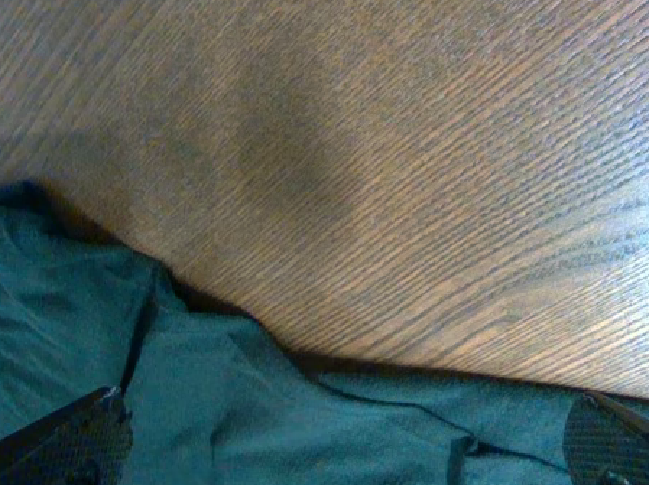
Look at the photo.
**Question:** Measure how far the fabric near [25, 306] is from the gripper's fingertips.
**Answer:** 20.1 cm

